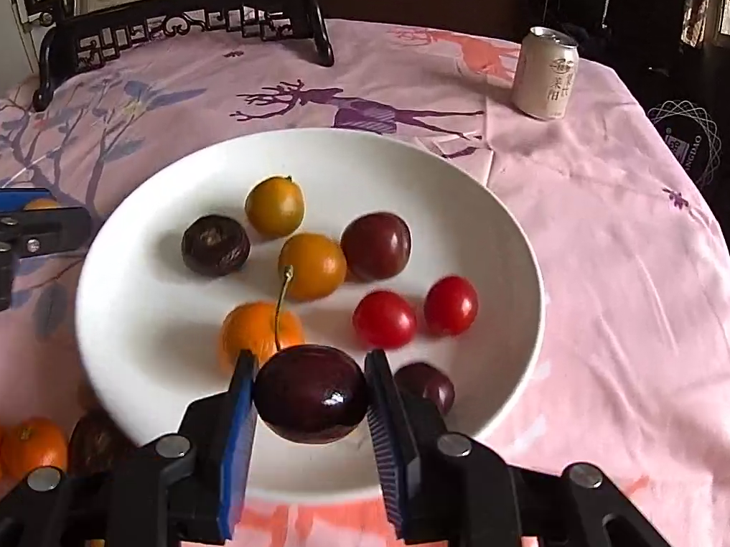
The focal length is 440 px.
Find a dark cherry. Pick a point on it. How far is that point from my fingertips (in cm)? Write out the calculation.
Where the fingertips would meet: at (318, 373), depth ≈ 12.9 cm
Dark cherry: at (311, 393), depth ≈ 10.1 cm
Forward = object depth - fingertip depth = 10.1 - 12.9 = -2.8 cm
Right of the fingertips ≈ -0.2 cm
Down from the fingertips ≈ -0.3 cm
Straight-line distance = √(forward² + right² + down²) = √((-2.8)² + (-0.2)² + (-0.3)²) = 2.8 cm
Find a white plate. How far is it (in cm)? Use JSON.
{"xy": [151, 319], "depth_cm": 23.5}
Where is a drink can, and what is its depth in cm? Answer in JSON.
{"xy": [545, 65], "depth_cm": 36.9}
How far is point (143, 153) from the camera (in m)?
0.361
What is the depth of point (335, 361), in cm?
10.9
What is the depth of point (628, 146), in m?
0.363
